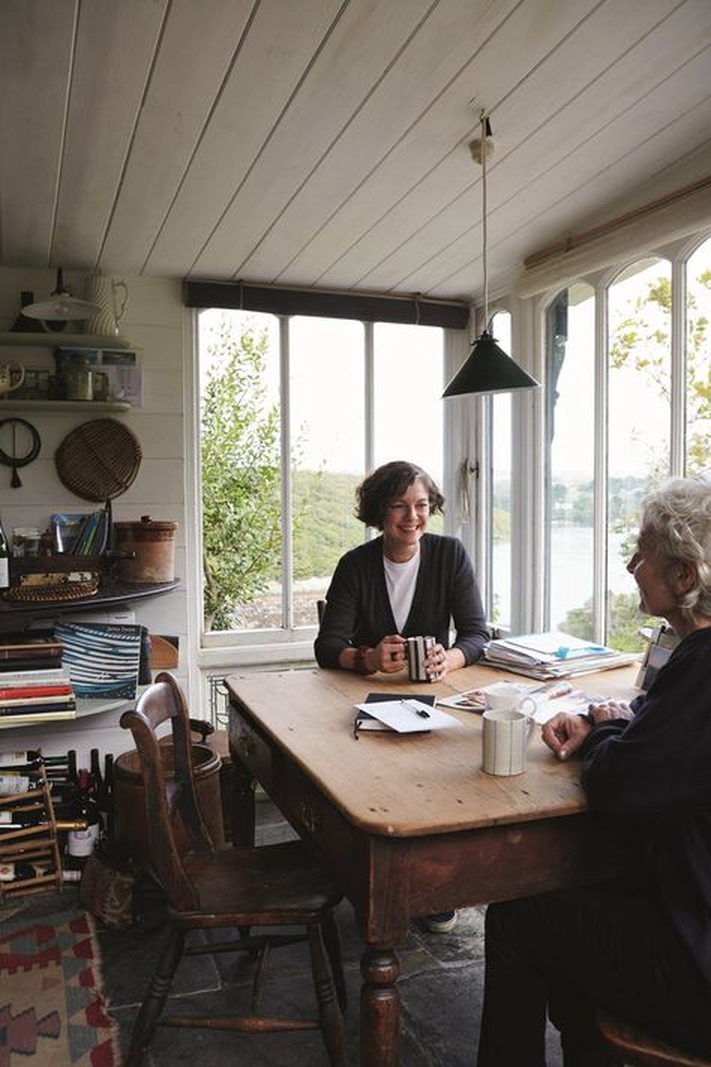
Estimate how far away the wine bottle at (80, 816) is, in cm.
286.5
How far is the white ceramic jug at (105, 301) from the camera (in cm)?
337.3
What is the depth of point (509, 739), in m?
1.52
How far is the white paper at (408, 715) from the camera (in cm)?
184.5
